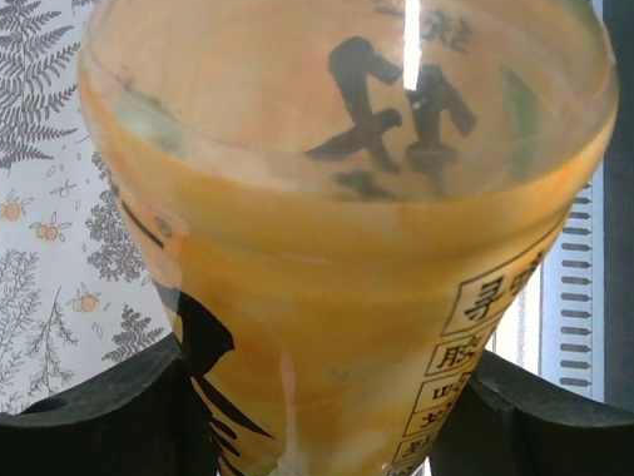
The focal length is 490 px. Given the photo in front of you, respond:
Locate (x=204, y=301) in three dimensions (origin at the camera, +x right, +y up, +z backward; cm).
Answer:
(-1.5, -0.8, -6.5)

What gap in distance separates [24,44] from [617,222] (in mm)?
465

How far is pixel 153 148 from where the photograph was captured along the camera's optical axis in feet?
0.19

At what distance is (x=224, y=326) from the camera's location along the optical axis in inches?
2.63

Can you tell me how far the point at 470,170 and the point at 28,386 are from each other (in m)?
0.37

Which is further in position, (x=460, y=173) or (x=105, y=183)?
(x=105, y=183)

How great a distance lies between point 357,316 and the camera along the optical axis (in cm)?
6.3

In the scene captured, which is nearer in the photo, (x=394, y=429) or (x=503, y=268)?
(x=503, y=268)

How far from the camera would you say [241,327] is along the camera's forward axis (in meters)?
0.07

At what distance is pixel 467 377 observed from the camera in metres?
0.09

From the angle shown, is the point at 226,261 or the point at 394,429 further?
the point at 394,429

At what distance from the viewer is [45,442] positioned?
5.2 cm

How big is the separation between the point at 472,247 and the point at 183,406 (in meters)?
0.07

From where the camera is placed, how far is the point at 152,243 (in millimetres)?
64

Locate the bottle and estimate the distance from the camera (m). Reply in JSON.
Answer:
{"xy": [347, 202], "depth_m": 0.056}

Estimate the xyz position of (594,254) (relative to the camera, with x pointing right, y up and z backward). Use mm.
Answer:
(185, -11, -325)

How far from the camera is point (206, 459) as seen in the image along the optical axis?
0.356 ft

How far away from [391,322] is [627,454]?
0.03m
